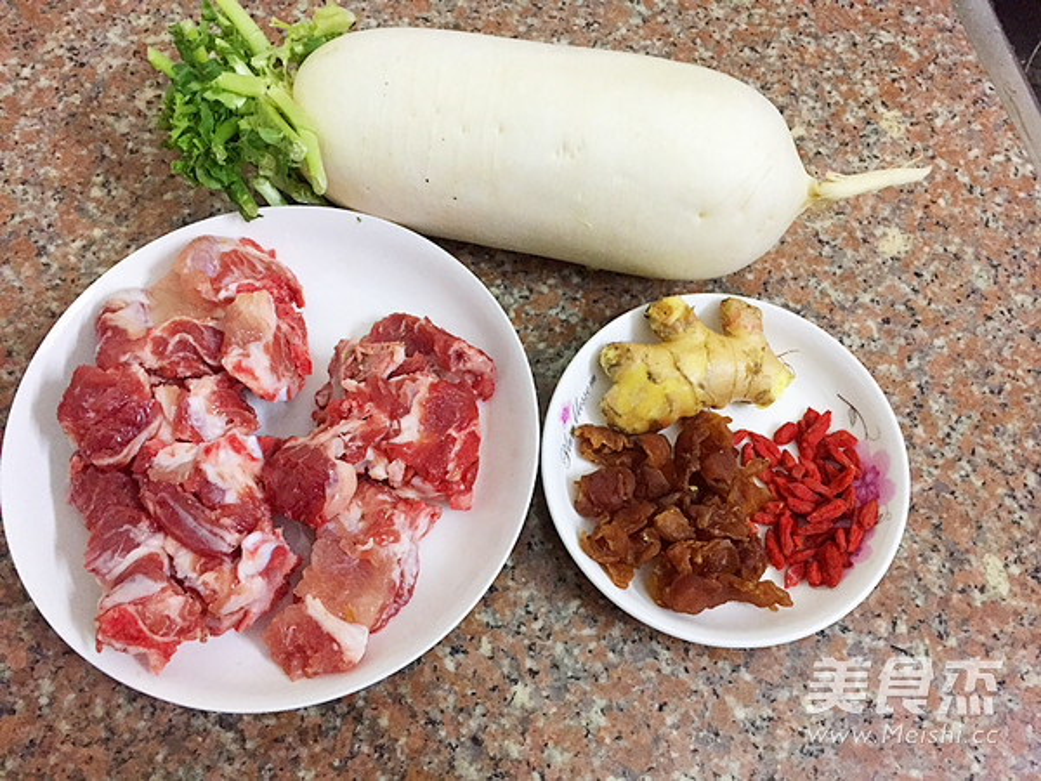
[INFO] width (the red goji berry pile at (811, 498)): 5 centimeters
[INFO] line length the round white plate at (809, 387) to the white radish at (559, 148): 16 centimeters
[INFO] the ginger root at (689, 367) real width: 5 centimeters
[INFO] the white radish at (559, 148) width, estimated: 9 centimeters
